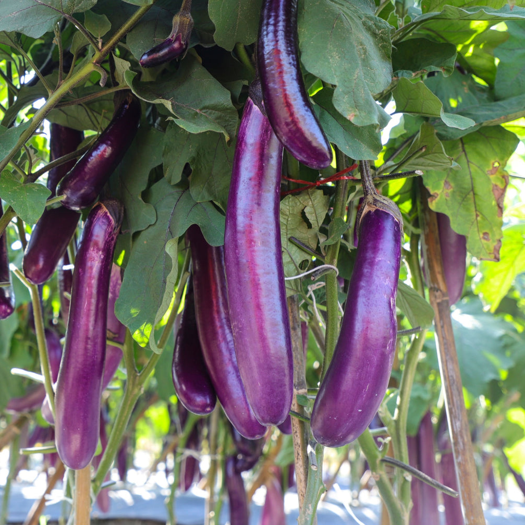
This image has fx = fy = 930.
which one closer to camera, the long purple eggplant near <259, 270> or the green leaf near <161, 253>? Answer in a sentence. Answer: Between the long purple eggplant near <259, 270> and the green leaf near <161, 253>, the lens is nearest to the long purple eggplant.
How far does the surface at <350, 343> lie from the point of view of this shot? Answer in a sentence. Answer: In camera coordinates, the surface at <350, 343> has a depth of 65.6 centimeters.
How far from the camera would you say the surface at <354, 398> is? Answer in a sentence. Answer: From where the picture was taken, the surface at <354, 398> is about 64.8 centimeters away.
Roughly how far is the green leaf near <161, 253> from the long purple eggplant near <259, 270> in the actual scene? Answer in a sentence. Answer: The real-world distance between the green leaf near <161, 253> and the long purple eggplant near <259, 270> is approximately 15.3 centimeters.
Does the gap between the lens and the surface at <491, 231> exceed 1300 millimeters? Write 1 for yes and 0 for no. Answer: 0
